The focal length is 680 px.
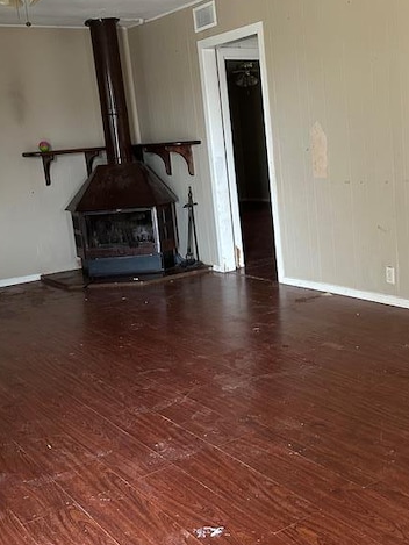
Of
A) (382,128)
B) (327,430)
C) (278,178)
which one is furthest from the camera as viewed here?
(278,178)

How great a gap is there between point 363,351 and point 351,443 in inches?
43.2

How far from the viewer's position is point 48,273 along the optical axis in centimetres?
679

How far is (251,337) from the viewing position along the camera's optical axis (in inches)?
162

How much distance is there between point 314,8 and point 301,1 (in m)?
0.15

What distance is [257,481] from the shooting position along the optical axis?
7.94 feet

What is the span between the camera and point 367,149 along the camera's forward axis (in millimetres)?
4408

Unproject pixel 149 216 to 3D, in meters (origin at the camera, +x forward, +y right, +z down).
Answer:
(6.19, -0.49, -0.50)

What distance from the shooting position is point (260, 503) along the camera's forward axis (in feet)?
7.47

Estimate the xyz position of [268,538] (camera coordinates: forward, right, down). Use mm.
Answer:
(2077, 196, 800)

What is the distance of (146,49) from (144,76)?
0.27m

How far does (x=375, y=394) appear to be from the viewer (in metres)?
3.07

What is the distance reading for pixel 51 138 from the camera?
6688mm

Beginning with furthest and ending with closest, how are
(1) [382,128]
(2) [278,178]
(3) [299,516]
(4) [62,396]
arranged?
1. (2) [278,178]
2. (1) [382,128]
3. (4) [62,396]
4. (3) [299,516]

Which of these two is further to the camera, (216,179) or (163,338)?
(216,179)

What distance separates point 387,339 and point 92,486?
1946 mm

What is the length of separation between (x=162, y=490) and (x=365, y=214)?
8.85 feet

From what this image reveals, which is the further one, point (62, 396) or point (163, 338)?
point (163, 338)

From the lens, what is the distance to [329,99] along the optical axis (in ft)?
15.2

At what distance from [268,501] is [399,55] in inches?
114

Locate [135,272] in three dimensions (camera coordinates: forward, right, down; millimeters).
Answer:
(6268, -615, -3)

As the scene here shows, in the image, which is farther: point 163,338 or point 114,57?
point 114,57

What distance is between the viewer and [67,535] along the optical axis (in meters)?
2.25
